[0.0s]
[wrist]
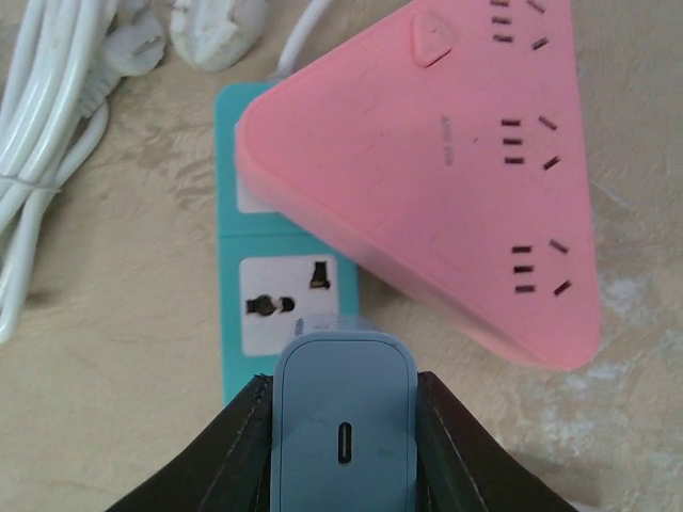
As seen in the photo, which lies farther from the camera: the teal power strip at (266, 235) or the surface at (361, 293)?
When the teal power strip at (266, 235) and the surface at (361, 293) are compared by camera distance, the farther is the surface at (361, 293).

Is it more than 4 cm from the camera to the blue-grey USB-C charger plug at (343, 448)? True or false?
true

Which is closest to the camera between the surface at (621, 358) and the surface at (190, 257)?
Measured from the camera, the closer of the surface at (621, 358) and the surface at (190, 257) is the surface at (621, 358).

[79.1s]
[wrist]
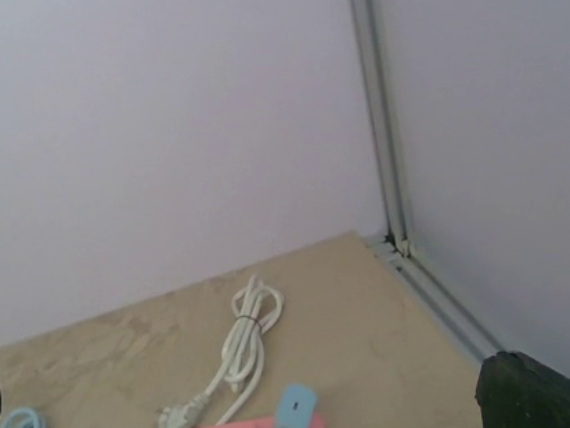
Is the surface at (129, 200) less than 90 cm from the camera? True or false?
true

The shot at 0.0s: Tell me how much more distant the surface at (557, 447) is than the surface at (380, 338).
The extra depth of the surface at (557, 447) over the surface at (380, 338) is 8.1 cm.

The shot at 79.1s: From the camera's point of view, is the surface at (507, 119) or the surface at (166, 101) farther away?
Of the surface at (166, 101) and the surface at (507, 119), the more distant from the viewpoint is the surface at (166, 101).

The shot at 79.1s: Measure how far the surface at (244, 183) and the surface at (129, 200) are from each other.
Going straight from the surface at (244, 183) to the surface at (129, 200) covers 15.5 cm.

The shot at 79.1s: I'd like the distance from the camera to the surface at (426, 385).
The scene depth at the surface at (426, 385) is 53.8 cm.

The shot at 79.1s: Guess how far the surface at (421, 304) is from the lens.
The surface at (421, 304) appears at a camera distance of 64.7 cm.

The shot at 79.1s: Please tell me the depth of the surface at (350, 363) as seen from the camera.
From where the picture was taken, the surface at (350, 363) is about 58.2 cm away.

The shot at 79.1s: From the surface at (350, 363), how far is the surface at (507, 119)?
Measured point to point, the surface at (350, 363) and the surface at (507, 119) are 28.5 cm apart.

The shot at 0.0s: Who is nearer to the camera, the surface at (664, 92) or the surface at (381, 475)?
Of the surface at (664, 92) and the surface at (381, 475), the lower depth value goes to the surface at (381, 475).

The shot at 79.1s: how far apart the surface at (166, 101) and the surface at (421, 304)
The Euclidean distance from the surface at (166, 101) to the surface at (421, 304) measures 38.8 cm.

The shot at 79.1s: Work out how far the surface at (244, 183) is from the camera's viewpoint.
The surface at (244, 183) has a depth from the camera of 73.4 cm.

